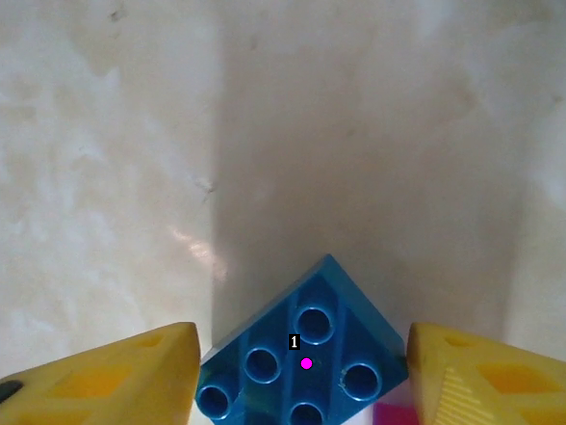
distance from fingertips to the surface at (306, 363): 0.7 centimetres
